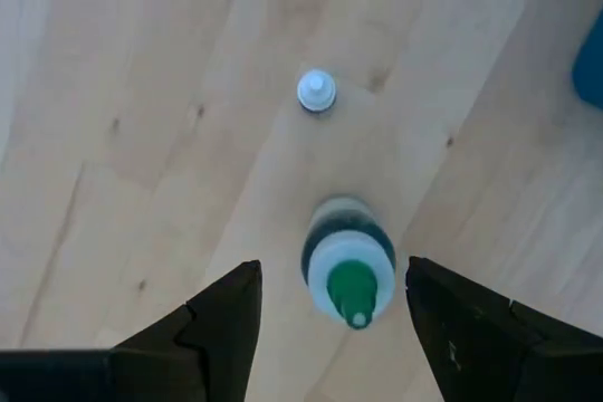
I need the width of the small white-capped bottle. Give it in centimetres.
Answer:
1.9 cm
